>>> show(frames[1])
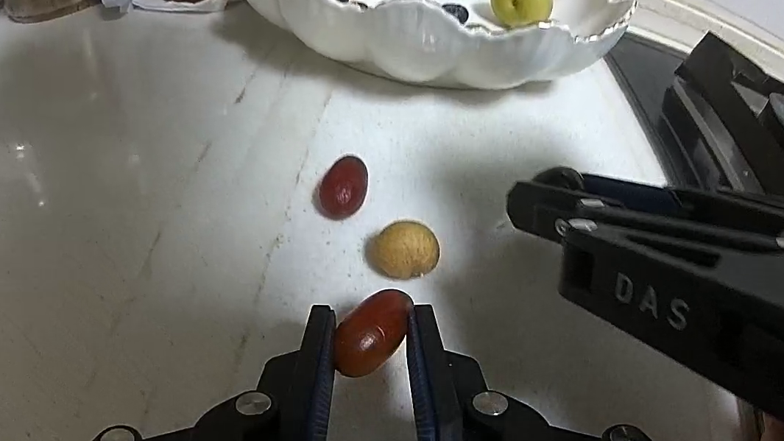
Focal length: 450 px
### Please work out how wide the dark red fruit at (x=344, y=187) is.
2.8 cm

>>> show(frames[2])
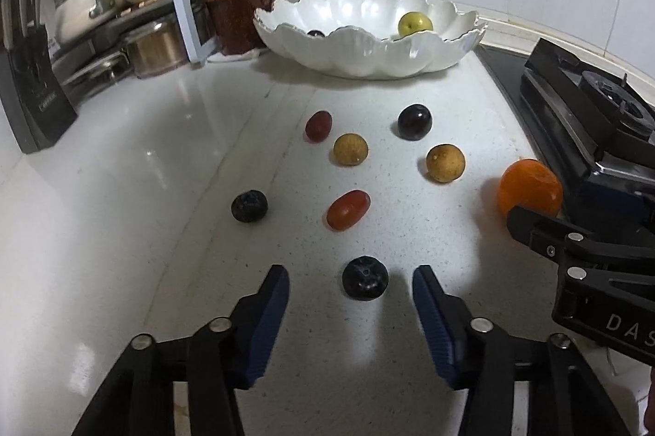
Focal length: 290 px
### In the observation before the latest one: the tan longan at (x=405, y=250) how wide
2.7 cm

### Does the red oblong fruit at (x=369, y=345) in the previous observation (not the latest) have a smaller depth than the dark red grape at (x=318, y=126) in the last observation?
yes

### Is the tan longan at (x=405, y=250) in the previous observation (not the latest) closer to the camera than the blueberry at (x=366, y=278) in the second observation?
no

